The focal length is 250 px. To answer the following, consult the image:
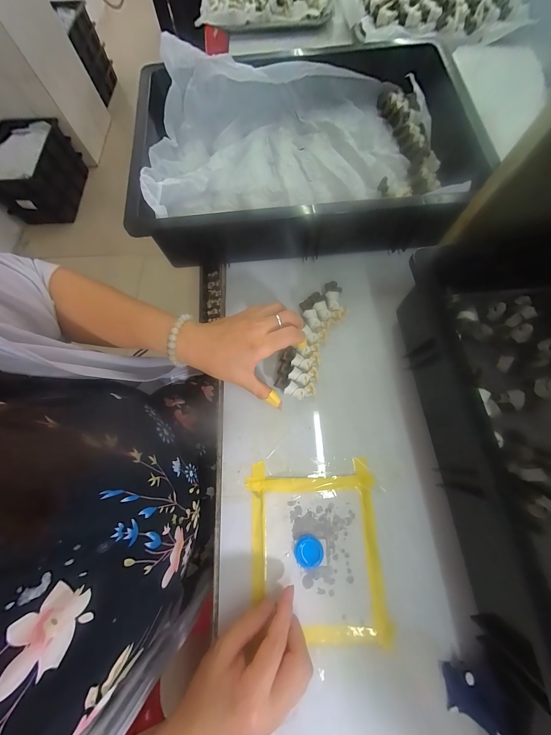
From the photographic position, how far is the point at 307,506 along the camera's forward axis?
11.01 inches

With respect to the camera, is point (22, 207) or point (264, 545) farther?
point (22, 207)

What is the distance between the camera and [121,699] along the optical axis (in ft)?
0.685

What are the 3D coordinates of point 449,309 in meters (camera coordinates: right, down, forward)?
(0.201, -0.067, 0.285)

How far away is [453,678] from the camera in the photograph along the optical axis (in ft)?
0.769

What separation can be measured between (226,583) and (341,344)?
11.84 inches

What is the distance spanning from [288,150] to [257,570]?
573 millimetres

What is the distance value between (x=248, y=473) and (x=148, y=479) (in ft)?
0.350

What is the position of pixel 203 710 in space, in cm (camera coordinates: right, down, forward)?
(-5.6, 26.5, 19.4)

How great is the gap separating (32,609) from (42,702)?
5.0 centimetres

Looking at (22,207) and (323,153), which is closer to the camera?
(323,153)

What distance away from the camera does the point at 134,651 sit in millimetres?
195

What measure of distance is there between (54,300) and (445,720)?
557 millimetres

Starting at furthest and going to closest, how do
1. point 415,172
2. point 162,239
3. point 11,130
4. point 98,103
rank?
1. point 98,103
2. point 11,130
3. point 415,172
4. point 162,239

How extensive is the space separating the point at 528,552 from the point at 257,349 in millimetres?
323

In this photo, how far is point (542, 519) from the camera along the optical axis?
9.53 inches

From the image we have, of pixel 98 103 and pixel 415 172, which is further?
pixel 98 103

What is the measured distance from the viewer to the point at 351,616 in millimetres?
250

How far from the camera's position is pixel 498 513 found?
0.835ft

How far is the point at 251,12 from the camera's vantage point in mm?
546

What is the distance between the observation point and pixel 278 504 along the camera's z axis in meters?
0.282

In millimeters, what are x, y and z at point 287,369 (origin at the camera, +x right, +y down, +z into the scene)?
(14, 2, 305)

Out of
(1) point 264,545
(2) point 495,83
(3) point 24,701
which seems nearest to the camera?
(3) point 24,701
